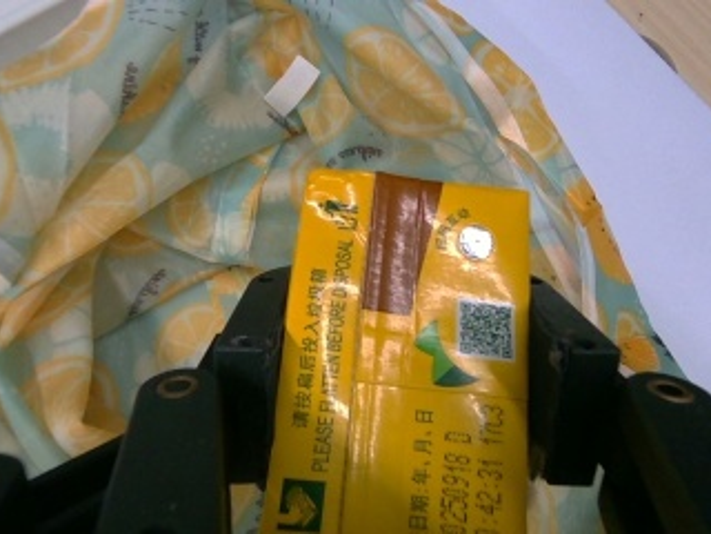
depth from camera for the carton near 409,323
8.4 cm.
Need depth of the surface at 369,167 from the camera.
18.1 cm.
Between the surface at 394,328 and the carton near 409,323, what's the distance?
0.3 cm.
